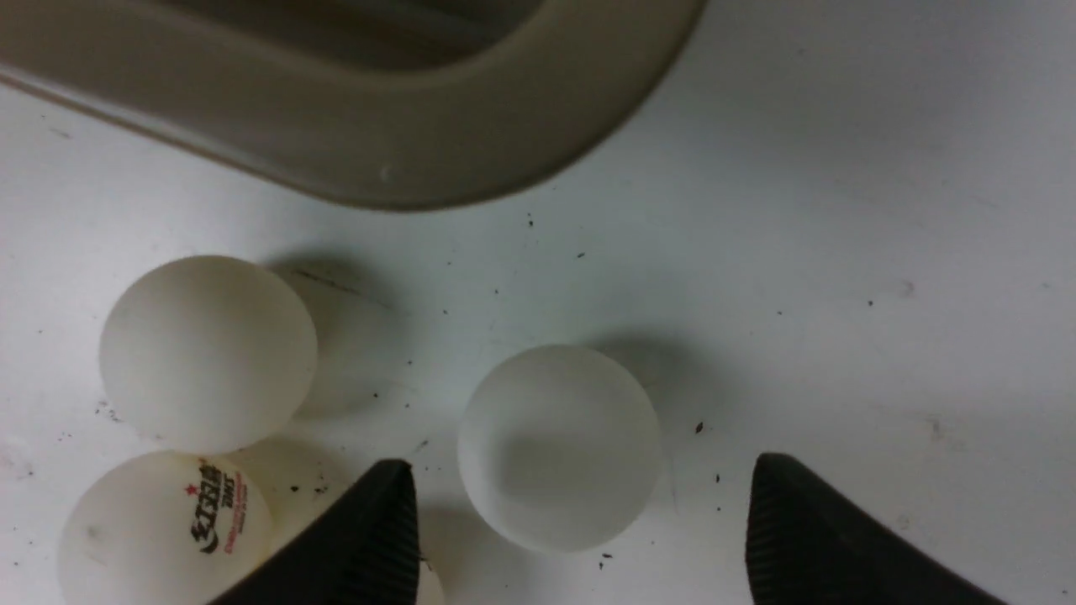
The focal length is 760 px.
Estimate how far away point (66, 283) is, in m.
0.179
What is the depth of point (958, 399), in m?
0.165
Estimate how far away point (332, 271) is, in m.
0.174
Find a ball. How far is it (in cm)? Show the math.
Pixel: (207, 339)
Opposite edges: (208, 256), (208, 453)
Size in pixels = 453 − 256 = 197 px
Real size ≈ 3.8 cm
Distance = focal length × real size ÷ size in pixels = 760 × 3.8 ÷ 197 = 14.7 cm
